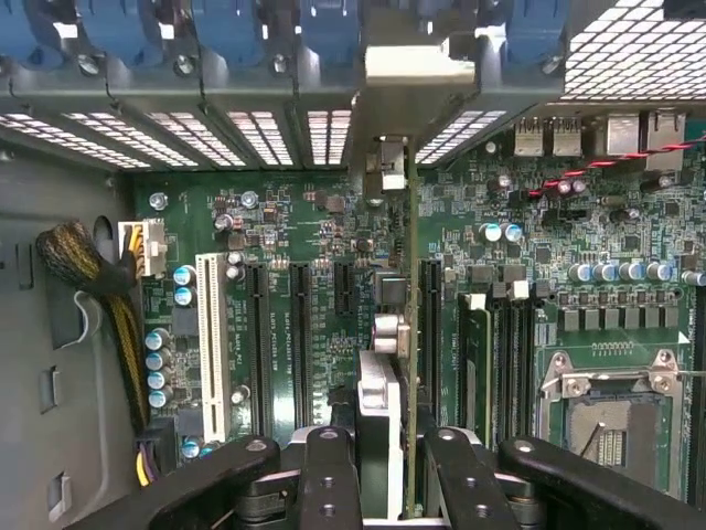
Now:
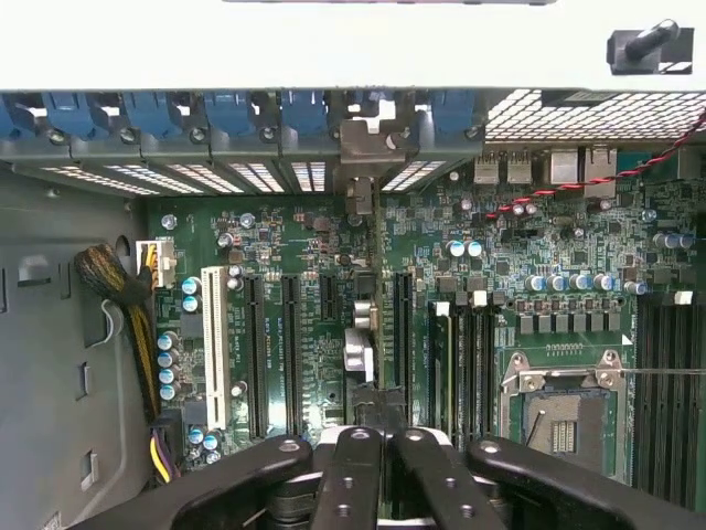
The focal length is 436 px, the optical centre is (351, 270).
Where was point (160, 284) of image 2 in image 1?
[147, 273]
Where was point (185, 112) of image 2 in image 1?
[168, 33]
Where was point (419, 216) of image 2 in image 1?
[448, 195]
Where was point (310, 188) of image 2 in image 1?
[324, 159]
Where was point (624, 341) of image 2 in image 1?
[681, 339]
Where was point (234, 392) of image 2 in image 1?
[234, 398]
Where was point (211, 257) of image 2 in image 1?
[207, 242]
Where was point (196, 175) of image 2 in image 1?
[187, 133]
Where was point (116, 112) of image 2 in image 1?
[72, 32]
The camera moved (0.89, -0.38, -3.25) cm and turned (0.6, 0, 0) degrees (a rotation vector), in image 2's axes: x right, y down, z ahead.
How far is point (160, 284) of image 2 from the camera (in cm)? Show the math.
Same point in image 1: (147, 273)
Lens distortion: small
With the camera's turn undone = (147, 273) rotated by (-0.6, 0, 0) degrees = (147, 278)
Shift in x = 147 - 160 = -13 px
Pixels from centre = 147 - 351 = -204 px
Depth = (focal length * move right - pixels from centre * move ahead) / shift = (436 * 0.89 - (-204) * (-3.25)) / (-13) = (388.04 - 663) / (-13) = -274.96 / (-13) = 21.2 cm
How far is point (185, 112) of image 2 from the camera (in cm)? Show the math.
Same point in image 1: (168, 33)
Lens distortion: small
With the camera's turn undone = (168, 33) rotated by (-0.6, 0, 0) degrees = (169, 39)
Shift in y = 39 - 112 = -73 px
Pixels from centre = 39 - 270 = -231 px
Depth = (focal length * move down - pixels from centre * move ahead) / shift = (436 * (-0.38) - (-231) * (-3.25)) / (-73) = (-165.68 - 750.75) / (-73) = -916.43 / (-73) = 12.6 cm
